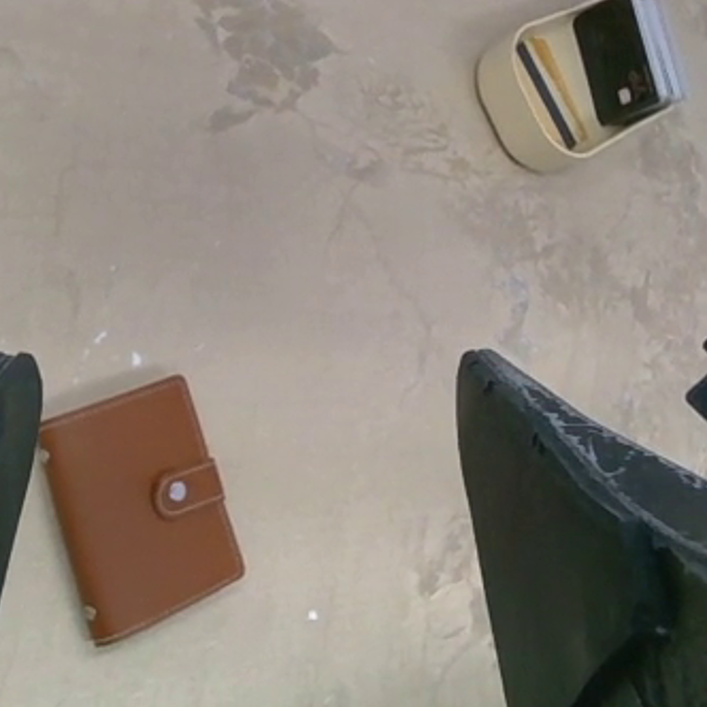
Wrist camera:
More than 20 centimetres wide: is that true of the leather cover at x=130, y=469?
no
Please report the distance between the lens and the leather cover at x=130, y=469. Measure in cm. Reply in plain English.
The range from the camera to the leather cover at x=130, y=469 is 42.8 centimetres.
